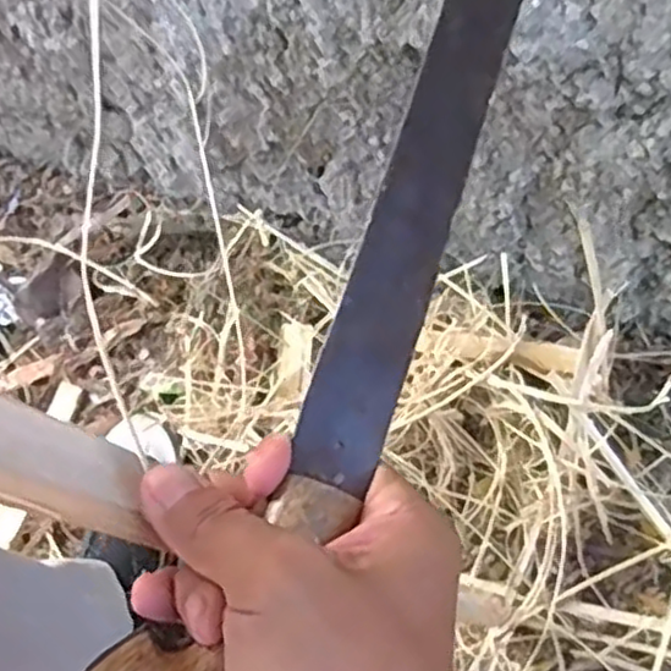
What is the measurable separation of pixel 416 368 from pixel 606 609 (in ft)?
0.93

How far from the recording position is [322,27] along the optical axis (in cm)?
69.6

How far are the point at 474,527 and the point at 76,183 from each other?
64.3 cm

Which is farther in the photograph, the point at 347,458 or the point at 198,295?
the point at 198,295

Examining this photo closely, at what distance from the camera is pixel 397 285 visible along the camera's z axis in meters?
0.27

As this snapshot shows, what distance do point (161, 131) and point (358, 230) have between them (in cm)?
24.3

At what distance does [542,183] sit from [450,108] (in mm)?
478

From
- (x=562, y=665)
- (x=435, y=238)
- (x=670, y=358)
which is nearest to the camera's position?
(x=435, y=238)

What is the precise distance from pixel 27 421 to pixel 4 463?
2.2 cm

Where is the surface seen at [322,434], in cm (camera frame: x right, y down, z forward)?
(-0.4, 3.2, 25.7)

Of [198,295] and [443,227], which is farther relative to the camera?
[198,295]

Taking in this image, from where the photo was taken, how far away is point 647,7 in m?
0.57

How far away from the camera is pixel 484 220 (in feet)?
2.63

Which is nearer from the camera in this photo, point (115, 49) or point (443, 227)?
point (443, 227)

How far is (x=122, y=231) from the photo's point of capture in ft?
3.16

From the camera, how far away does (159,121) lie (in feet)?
2.96

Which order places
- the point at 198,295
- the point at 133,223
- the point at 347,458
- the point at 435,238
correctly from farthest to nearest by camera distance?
the point at 133,223 > the point at 198,295 > the point at 435,238 > the point at 347,458

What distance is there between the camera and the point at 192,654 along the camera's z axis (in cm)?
22.2

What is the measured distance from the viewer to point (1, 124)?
3.363ft

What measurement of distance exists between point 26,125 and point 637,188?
0.71 metres

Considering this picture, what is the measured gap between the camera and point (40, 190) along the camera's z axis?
3.424 feet

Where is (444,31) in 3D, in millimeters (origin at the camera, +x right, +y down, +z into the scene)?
(41, -113, 307)

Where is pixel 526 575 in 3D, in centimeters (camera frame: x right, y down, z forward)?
(17.5, 22.0, 72.0)
